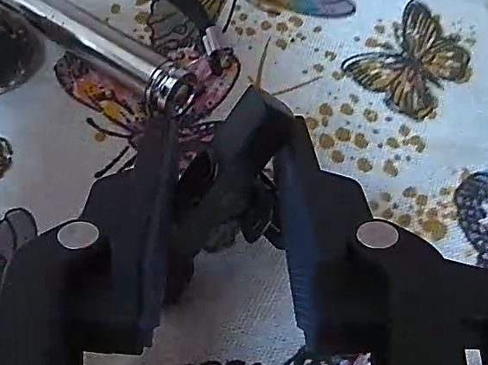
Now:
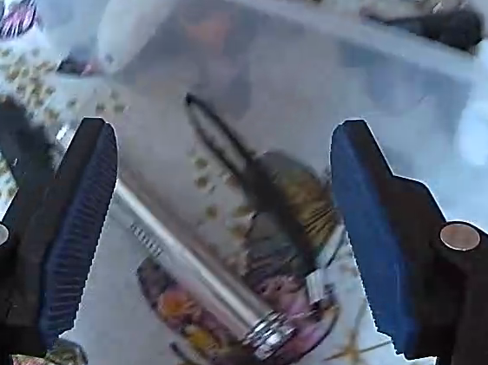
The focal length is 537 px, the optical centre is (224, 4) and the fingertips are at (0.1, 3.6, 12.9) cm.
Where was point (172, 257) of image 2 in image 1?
[83, 45]
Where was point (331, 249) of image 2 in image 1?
[225, 16]
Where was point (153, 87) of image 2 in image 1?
out of view
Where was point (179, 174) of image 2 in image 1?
out of view
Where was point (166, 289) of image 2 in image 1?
[80, 76]
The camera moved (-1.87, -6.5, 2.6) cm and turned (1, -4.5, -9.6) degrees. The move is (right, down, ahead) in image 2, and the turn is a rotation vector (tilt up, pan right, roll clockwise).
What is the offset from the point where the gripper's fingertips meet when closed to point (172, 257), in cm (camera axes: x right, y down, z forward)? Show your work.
Same point in image 1: (83, 45)
Lens distortion: too large to triangulate
Depth ≈ 14.4 cm
Right of the camera ≈ -1.5 cm
Down from the camera ≈ 7.4 cm
From the fingertips = (right, down, depth) - fingertips = (-1.5, 7.4, 14.4) - (0.1, 3.6, 12.9) = (-1.6, 3.8, 1.5) cm
Is that point where the fingertips would close? no
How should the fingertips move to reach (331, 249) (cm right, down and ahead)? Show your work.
Same point in image 1: (225, 16)
Lens distortion: too large to triangulate
Depth ≈ 14.6 cm
Right of the camera ≈ 3.2 cm
Down from the camera ≈ 7.3 cm
From the fingertips = (right, down, depth) - fingertips = (3.2, 7.3, 14.6) - (0.1, 3.6, 12.9) = (3.1, 3.7, 1.7) cm
Is that point where the fingertips would close? no
